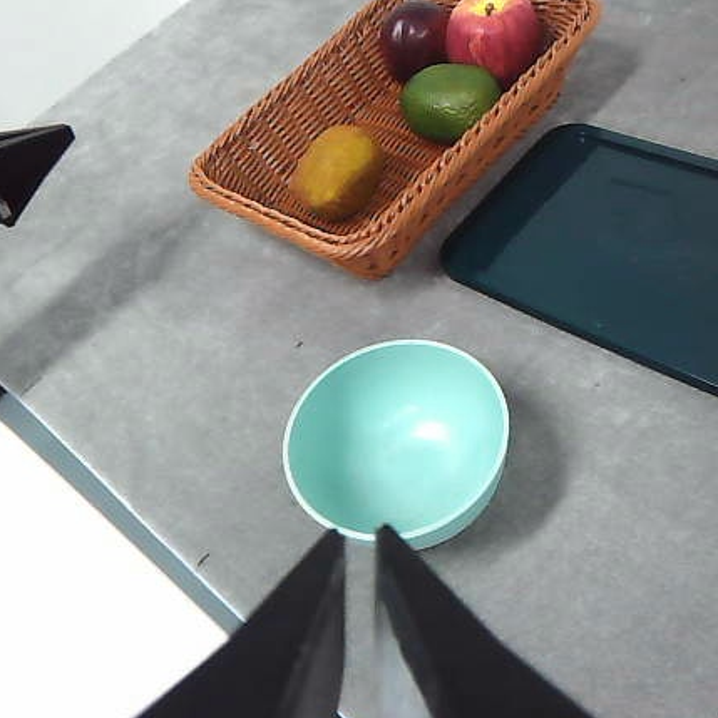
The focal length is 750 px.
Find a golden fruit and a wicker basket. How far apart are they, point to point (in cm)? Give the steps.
Golden fruit: at (338, 171), depth ≈ 52.3 cm
Wicker basket: at (283, 124), depth ≈ 59.5 cm
Difference in the image plane ≈ 7.2 cm
Depth difference = 59.5 - 52.3 = 7.2 cm
Straight-line distance = √(difference in the image plane² + depth difference²) = √(7.2² + 7.2²) = 10.2 cm
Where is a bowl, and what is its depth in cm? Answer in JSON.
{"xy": [395, 441], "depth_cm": 43.1}
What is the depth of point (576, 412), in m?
0.43
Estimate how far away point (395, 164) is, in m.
0.58
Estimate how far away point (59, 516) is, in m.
0.48
